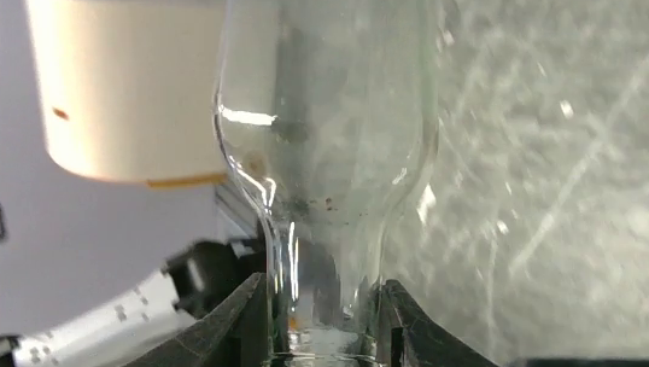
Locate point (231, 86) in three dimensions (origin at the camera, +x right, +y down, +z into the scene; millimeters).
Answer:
(-24, -25, 139)

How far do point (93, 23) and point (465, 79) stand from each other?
31.7 centimetres

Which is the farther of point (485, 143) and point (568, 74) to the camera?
point (485, 143)

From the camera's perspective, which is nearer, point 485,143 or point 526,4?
point 526,4

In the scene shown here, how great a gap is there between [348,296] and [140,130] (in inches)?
16.52

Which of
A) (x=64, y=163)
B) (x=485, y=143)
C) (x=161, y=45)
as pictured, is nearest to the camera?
(x=485, y=143)

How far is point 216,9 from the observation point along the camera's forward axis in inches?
20.06

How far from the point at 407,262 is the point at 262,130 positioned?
35.6 centimetres

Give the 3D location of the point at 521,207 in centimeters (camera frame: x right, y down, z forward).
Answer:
(13.2, 1.6, 34.4)

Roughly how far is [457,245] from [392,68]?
291 millimetres

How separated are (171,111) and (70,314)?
0.52 m

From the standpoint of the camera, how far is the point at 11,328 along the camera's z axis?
81.2 cm

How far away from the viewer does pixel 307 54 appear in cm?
13.7

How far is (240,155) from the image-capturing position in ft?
0.44

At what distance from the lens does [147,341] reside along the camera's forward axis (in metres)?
0.57

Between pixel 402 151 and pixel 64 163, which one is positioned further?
pixel 64 163

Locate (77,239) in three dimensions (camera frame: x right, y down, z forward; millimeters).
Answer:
(-383, 88, 826)

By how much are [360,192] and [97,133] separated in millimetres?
432

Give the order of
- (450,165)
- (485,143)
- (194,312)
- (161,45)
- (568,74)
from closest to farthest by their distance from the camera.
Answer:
(568,74) < (485,143) < (450,165) < (161,45) < (194,312)

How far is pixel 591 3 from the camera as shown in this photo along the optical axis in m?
0.28

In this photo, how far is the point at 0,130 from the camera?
73.5 cm

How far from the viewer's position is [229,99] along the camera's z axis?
0.450 feet

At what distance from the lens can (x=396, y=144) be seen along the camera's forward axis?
133 mm
